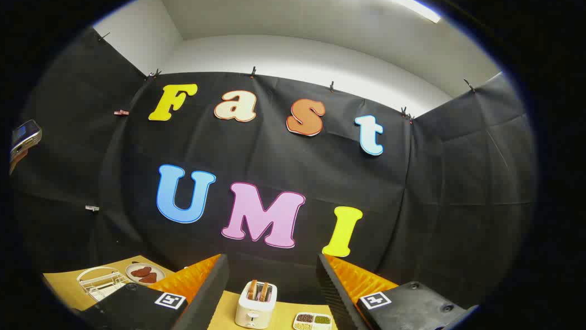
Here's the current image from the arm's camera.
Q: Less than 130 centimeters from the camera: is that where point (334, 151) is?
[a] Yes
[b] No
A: [a]
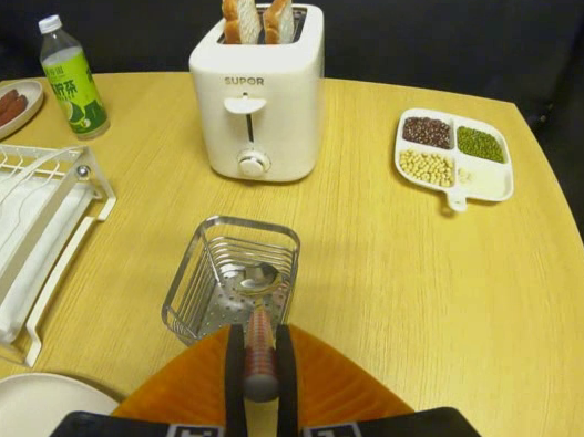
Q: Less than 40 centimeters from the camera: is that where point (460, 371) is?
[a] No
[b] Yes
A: [b]
